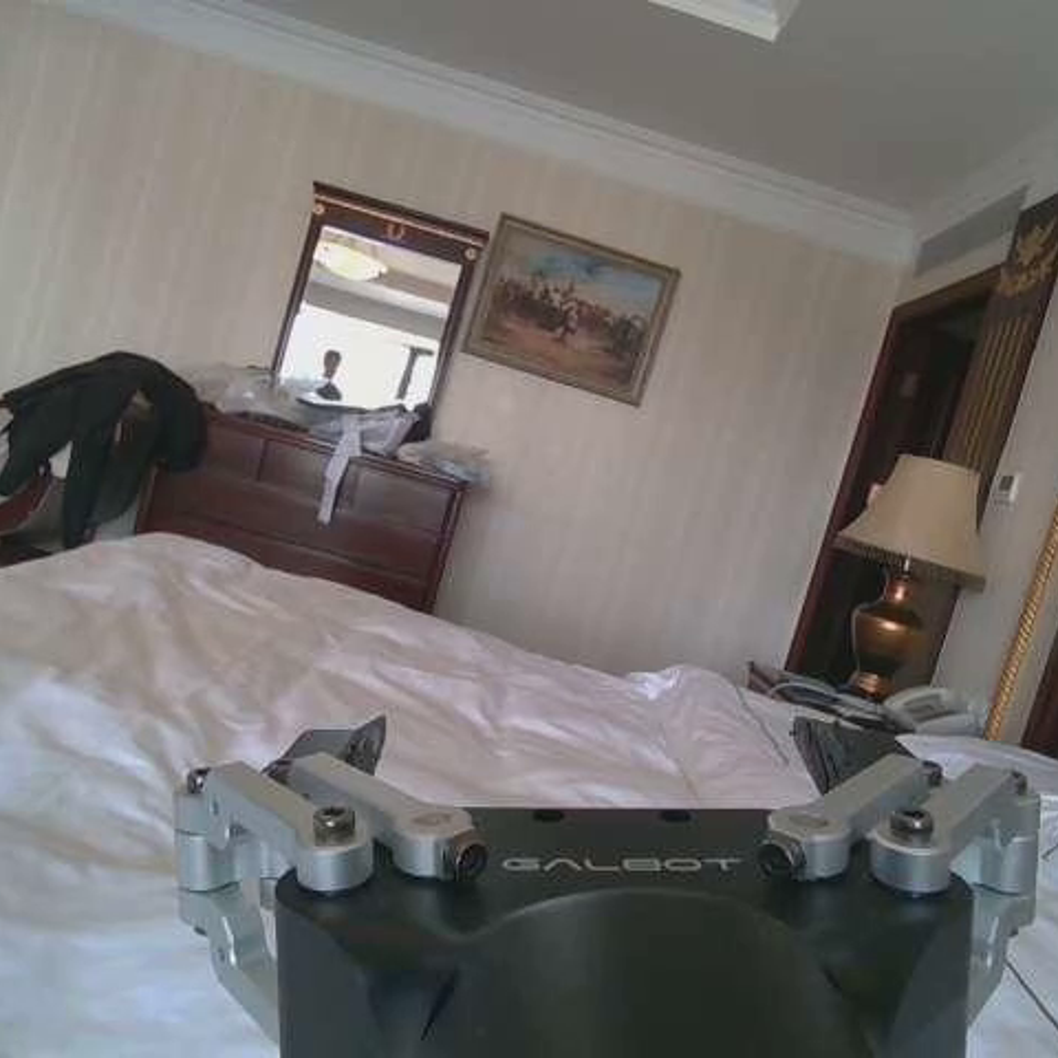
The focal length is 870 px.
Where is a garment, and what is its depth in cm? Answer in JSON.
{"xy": [71, 406], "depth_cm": 289.0}
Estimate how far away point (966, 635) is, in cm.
257.8
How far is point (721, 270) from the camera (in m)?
3.787
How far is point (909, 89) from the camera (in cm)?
283.1
